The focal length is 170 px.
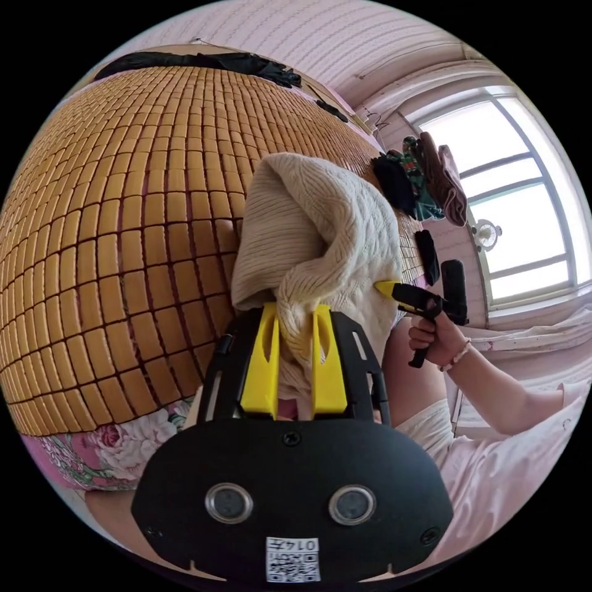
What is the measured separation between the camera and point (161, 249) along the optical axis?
0.162 m

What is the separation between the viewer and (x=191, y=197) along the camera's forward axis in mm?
188

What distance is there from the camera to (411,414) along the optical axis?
0.360 m

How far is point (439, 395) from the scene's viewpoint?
0.364 m

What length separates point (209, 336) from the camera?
185 mm

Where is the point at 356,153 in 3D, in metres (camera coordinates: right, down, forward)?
(0.274, -0.707, 0.627)

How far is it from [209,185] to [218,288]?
0.161m

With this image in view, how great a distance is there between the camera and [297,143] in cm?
36.9

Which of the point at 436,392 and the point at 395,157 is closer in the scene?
the point at 436,392

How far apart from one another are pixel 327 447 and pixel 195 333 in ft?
0.607

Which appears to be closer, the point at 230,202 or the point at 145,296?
the point at 145,296

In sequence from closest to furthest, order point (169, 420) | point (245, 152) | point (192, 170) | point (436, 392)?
point (169, 420) < point (192, 170) < point (245, 152) < point (436, 392)

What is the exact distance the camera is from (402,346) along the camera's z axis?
0.505 meters

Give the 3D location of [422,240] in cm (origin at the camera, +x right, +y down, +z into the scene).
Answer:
(73.9, -36.1, 84.6)

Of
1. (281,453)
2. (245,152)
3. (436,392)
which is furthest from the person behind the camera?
(436,392)

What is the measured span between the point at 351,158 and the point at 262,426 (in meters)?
0.854

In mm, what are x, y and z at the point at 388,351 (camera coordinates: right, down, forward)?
(306, 174, 532)

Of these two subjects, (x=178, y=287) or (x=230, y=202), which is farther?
(x=230, y=202)

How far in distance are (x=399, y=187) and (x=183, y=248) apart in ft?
3.030

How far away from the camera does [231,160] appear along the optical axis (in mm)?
236

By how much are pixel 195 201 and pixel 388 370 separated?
63.9 centimetres

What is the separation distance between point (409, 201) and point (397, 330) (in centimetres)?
65.3

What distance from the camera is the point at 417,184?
62.4 centimetres
